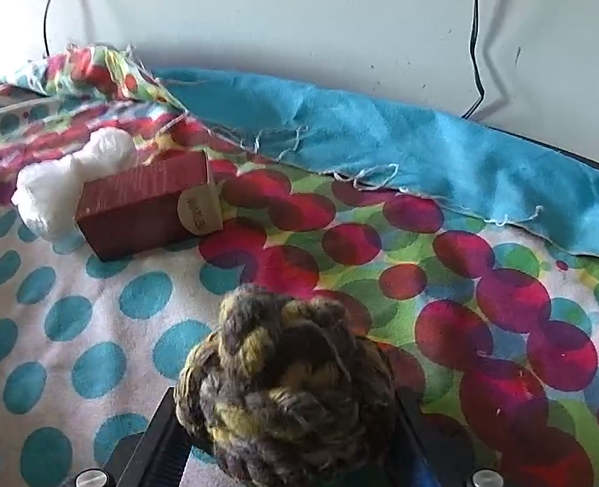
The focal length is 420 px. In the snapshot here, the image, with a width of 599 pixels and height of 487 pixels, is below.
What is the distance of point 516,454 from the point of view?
0.353 ft

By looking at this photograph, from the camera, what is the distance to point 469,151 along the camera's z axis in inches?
8.20

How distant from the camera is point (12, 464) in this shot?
113 mm

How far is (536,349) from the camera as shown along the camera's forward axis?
0.133 m

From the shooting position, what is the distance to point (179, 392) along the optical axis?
9.0 cm

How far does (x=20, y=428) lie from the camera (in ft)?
0.408

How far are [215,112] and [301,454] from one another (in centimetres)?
21.6

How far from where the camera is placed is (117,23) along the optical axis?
336mm

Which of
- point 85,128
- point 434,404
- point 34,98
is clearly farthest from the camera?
point 34,98

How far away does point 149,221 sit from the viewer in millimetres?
176

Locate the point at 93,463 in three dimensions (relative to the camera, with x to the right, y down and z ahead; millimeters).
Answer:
(-69, 72, 116)

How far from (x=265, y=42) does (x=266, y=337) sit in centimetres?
26.7

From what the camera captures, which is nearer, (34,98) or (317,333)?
(317,333)

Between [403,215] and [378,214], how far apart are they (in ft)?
0.038

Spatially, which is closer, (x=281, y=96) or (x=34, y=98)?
(x=281, y=96)

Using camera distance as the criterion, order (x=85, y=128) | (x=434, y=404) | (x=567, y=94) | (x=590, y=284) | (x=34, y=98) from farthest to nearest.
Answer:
(x=34, y=98)
(x=85, y=128)
(x=567, y=94)
(x=590, y=284)
(x=434, y=404)

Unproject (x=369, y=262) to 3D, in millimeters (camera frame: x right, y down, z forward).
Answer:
(28, 7, 170)

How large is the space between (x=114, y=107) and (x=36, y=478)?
28.9 centimetres

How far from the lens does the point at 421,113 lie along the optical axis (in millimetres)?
232

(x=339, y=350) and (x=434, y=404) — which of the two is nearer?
(x=339, y=350)

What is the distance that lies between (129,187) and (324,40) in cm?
17.6

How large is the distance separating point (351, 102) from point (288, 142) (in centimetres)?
4.7

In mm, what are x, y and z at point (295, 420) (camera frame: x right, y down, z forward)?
(-1, 35, 79)
